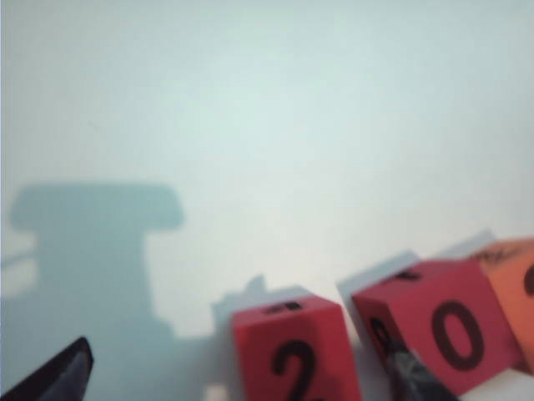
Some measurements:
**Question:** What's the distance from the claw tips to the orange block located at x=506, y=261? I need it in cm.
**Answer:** 15.2

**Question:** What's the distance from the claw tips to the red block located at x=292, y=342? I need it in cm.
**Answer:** 7.4

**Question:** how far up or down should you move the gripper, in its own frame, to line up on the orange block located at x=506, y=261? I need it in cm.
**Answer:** down 3.6

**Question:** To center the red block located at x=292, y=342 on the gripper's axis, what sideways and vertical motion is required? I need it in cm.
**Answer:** right 1.7; down 5.3

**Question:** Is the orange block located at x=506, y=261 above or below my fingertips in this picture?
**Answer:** above

